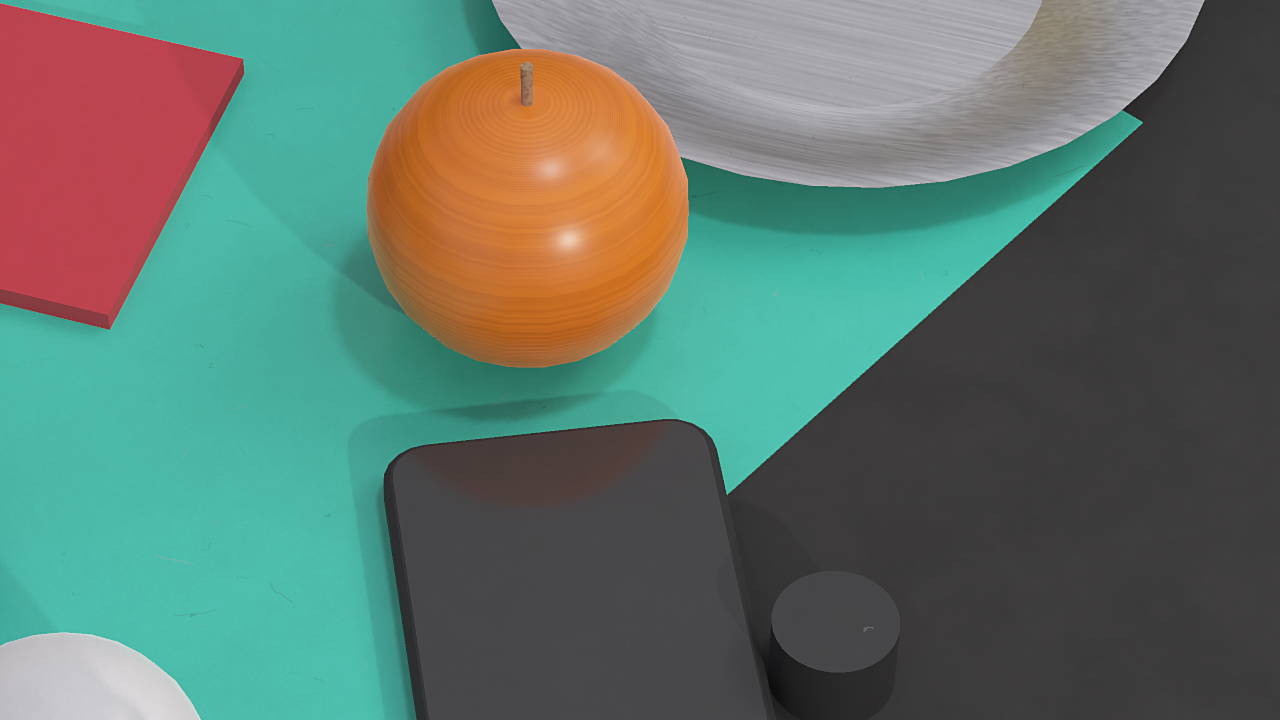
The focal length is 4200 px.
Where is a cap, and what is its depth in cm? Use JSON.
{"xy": [833, 647], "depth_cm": 81.8}
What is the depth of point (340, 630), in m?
0.841
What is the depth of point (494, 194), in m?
0.844
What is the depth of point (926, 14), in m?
0.956
